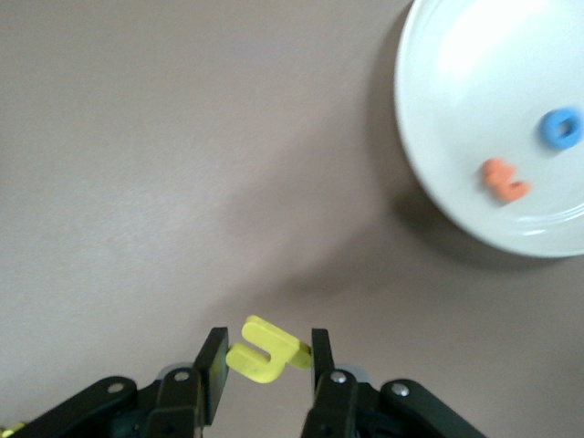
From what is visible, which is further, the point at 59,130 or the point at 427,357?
the point at 427,357

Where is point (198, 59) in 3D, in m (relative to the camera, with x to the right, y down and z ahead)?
(-0.058, -0.097, 0.211)

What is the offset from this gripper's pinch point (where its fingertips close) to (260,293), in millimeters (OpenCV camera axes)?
(-11, -13, 62)

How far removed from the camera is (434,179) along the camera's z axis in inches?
8.03

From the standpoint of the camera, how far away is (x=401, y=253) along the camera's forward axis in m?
0.228

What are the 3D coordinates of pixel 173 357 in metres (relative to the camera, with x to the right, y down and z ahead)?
(-0.078, 0.088, 0.227)

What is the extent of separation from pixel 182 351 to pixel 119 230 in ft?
0.285

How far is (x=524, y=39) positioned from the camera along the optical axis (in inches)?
8.51

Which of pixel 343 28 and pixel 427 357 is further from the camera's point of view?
pixel 427 357

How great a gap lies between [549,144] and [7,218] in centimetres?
33.9

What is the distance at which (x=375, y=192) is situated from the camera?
0.224m

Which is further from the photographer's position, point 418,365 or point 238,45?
point 418,365

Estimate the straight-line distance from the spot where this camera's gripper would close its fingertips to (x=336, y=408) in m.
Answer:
0.070

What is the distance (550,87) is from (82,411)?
0.287 metres

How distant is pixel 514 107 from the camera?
22.0 centimetres

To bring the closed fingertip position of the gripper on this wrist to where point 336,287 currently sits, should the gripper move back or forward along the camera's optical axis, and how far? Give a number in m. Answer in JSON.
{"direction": "forward", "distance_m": 0.065}

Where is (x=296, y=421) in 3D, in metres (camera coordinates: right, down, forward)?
(0.001, 0.135, 0.235)

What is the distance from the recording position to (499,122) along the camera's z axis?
0.220 metres

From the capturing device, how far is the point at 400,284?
230mm

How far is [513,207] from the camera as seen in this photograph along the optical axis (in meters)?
0.223

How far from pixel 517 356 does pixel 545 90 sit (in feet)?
0.578

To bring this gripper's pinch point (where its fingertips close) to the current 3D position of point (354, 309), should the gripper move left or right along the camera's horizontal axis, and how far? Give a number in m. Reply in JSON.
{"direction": "right", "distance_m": 0.050}

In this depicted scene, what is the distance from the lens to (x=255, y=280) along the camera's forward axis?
8.86 inches

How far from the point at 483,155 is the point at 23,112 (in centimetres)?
28.2

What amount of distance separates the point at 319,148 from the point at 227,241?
0.082m
